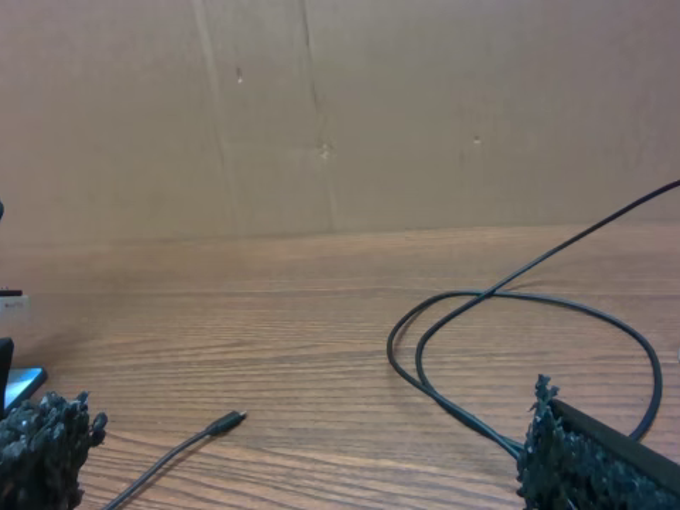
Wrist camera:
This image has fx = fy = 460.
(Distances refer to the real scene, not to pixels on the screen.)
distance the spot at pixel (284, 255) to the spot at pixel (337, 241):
77 millimeters
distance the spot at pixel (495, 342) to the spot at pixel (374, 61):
355 millimeters
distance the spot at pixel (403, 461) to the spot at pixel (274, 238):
427 millimeters
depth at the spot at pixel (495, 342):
402 millimeters
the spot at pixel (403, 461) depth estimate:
304 millimeters
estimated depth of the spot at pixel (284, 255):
618 millimeters
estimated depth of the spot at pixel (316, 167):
630 millimeters
